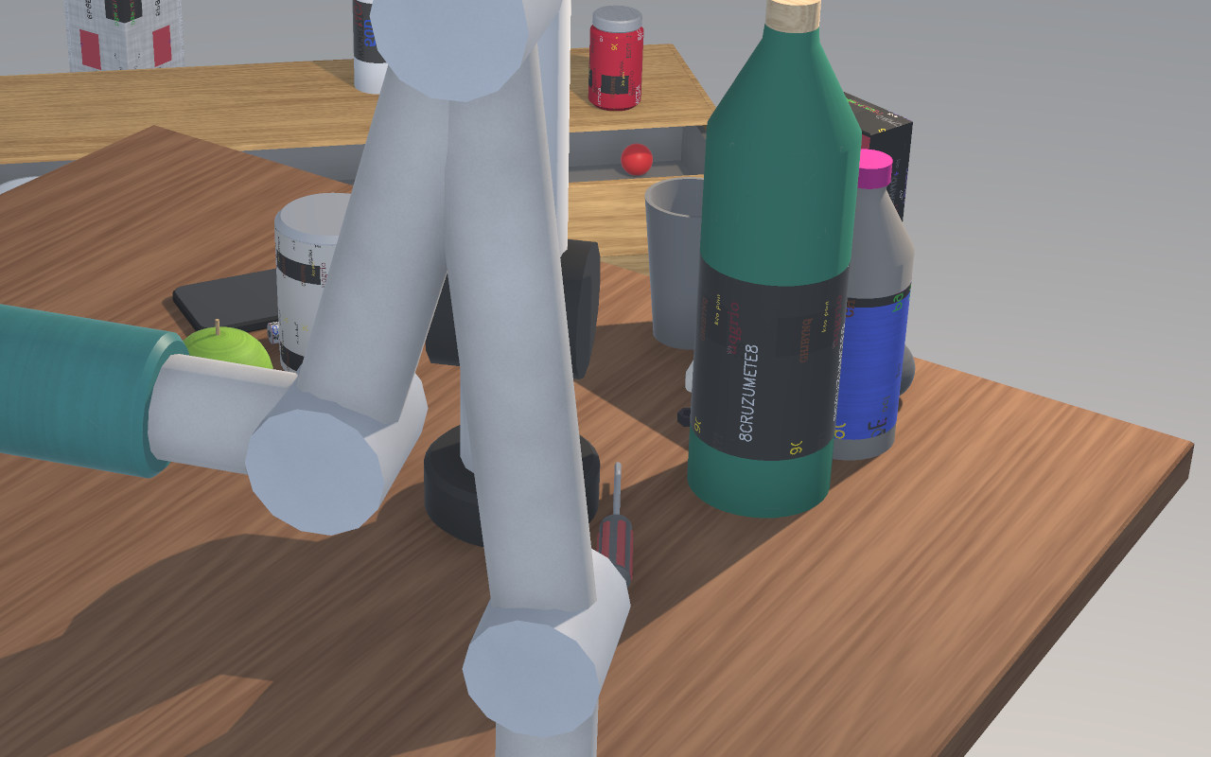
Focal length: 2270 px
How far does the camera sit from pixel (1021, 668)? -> 1.25 m
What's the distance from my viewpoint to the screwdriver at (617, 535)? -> 1.30 m
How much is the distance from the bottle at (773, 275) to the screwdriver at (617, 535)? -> 0.17 m
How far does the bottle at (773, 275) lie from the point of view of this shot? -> 1.28 m
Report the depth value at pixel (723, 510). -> 1.36 m
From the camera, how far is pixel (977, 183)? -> 3.86 m
